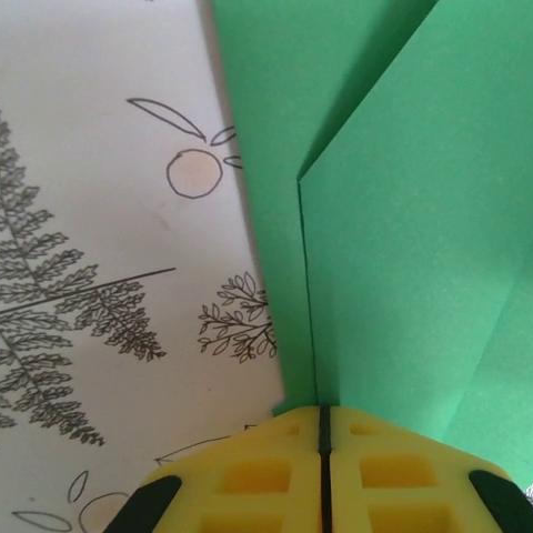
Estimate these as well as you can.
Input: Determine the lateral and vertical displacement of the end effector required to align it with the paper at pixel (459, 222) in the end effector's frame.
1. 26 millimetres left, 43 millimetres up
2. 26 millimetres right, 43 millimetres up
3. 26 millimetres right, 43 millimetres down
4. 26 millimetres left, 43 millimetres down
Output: 2
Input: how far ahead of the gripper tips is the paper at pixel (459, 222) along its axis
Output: 10 millimetres
